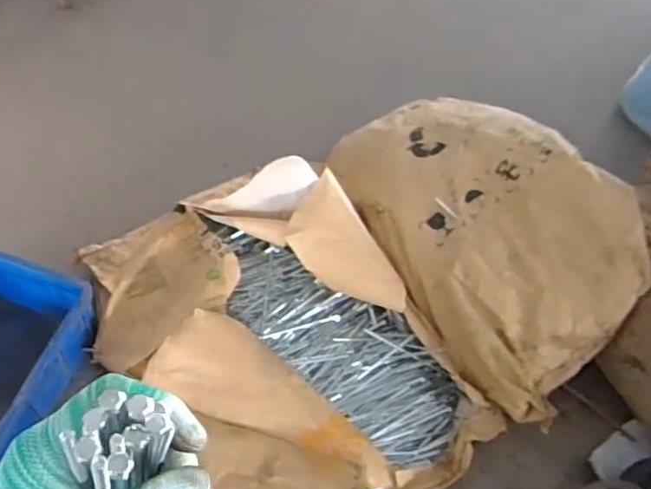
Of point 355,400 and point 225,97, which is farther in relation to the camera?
point 225,97

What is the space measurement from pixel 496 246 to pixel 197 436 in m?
0.760

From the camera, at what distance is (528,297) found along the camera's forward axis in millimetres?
902

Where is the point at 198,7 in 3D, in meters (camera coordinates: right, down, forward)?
(-0.372, -0.674, 1.678)

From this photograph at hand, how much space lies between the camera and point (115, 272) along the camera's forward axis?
928 mm

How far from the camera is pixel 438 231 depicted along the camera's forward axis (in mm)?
953

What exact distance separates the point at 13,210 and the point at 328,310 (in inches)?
26.67

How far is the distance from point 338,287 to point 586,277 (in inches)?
13.91

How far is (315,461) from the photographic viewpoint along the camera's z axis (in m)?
0.812

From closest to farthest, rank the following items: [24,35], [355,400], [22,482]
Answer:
1. [22,482]
2. [355,400]
3. [24,35]

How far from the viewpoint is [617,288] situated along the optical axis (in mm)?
915

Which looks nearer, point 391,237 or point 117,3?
point 391,237

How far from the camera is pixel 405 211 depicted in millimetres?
975

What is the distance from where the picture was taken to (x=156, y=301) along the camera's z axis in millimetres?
947

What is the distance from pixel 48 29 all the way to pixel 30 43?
7.0cm

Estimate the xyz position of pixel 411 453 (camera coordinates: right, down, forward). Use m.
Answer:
(0.126, 0.323, 0.899)

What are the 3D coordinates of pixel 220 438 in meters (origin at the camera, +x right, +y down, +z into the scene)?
(-0.154, 0.285, 0.809)

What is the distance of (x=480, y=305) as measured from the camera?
0.906 m

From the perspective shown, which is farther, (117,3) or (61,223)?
(117,3)

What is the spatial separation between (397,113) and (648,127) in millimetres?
695

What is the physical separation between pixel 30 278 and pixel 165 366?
0.858 feet

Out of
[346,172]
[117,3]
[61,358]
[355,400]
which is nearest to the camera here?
[61,358]

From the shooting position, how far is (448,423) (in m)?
0.949
